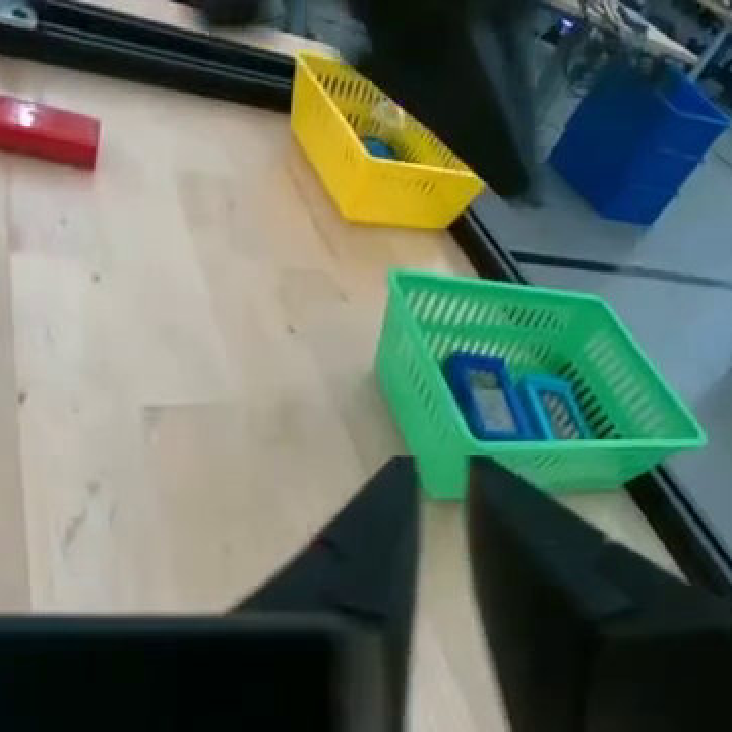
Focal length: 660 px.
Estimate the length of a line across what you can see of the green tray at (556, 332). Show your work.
Physical size: about 16.1 cm
Edge pixels: (380, 380), (691, 416)
Size in pixels = sqrt((691 - 380)^2 + (416 - 380)^2) = 313 px
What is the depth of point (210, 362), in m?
0.316
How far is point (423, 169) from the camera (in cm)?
43.6
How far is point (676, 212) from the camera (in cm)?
341.8
